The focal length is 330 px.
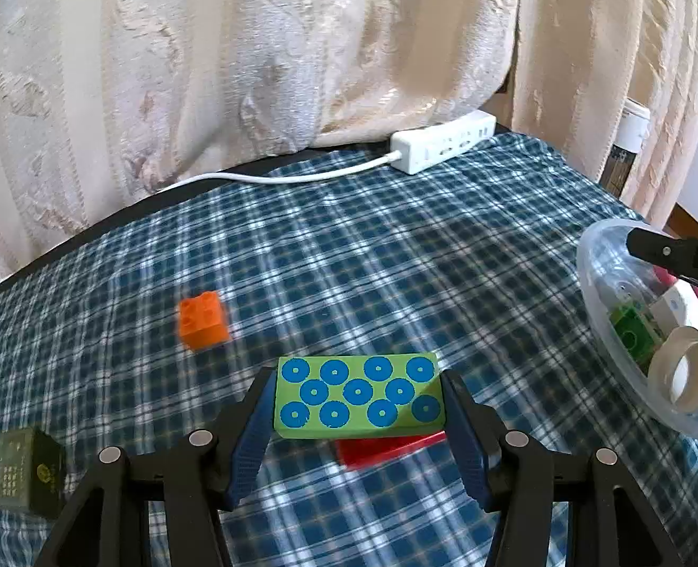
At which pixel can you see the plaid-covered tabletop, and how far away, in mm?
[408, 258], 256 mm

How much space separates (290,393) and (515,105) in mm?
553

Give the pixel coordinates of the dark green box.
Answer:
(28, 474)

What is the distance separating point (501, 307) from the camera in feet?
0.705

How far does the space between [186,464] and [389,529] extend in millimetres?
116

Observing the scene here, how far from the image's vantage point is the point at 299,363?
116 millimetres

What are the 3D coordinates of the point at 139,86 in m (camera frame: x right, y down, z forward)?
(-0.229, -0.215, 0.252)

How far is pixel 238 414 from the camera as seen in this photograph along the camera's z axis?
0.087 metres

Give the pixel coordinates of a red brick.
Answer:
(387, 450)

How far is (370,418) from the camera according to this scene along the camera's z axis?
10.2cm

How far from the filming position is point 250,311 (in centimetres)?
22.9

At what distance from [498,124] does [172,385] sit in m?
0.581

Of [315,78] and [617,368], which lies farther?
[315,78]

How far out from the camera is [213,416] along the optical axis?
173 millimetres

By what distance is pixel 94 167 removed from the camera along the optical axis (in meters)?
0.289

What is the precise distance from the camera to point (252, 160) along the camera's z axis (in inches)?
14.85

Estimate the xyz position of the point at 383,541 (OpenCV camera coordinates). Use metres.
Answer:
(0.016, 0.126, 0.122)

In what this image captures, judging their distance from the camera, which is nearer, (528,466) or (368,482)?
(528,466)

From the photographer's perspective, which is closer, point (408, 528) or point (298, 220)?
point (408, 528)

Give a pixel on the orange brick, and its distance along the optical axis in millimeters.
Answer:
[205,321], 200 millimeters

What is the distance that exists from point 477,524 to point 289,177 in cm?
33.8
